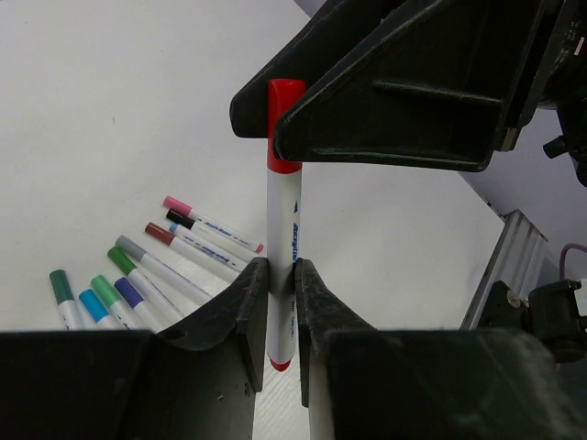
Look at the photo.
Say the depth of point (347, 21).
That's 13.1 cm.
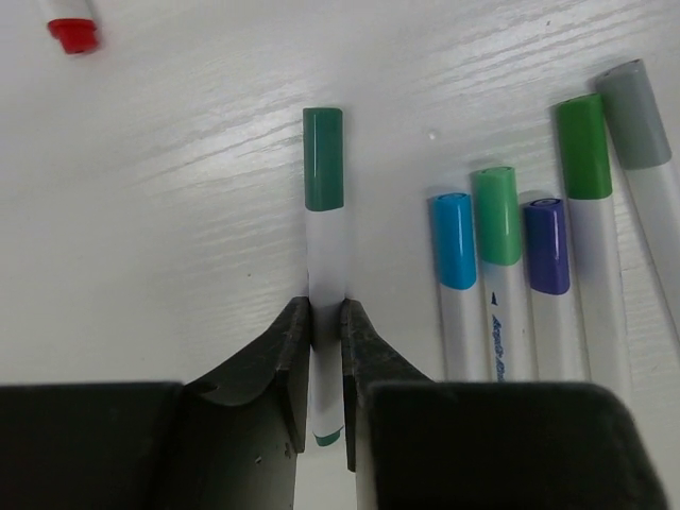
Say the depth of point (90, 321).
That's 16.0 cm.
